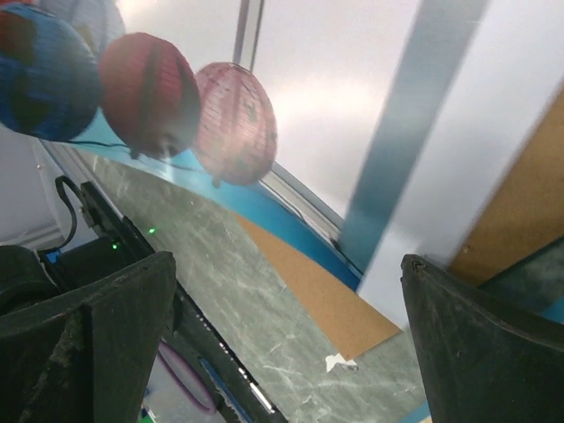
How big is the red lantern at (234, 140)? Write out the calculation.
Physical size ≈ 5.8 cm
Opposite edges: (234, 64), (234, 183)
Apparent size = 183 - 64 = 119 px
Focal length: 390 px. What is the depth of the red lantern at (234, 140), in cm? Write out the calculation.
Distance = focal length * physical size / apparent size = 390 * 5.8 / 119 = 19.0 cm
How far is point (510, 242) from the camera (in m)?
0.126
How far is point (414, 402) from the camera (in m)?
0.194
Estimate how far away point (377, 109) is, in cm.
14.0
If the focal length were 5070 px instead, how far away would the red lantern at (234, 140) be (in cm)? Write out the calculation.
Distance = focal length * physical size / apparent size = 5070 * 5.8 / 119 = 247.1 cm
